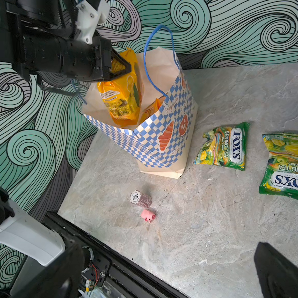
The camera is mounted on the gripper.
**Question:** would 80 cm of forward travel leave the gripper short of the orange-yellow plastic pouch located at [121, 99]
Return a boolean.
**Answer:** false

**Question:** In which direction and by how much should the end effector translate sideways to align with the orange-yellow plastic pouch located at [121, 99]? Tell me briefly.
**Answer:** About 10.3 cm to the left, I think.

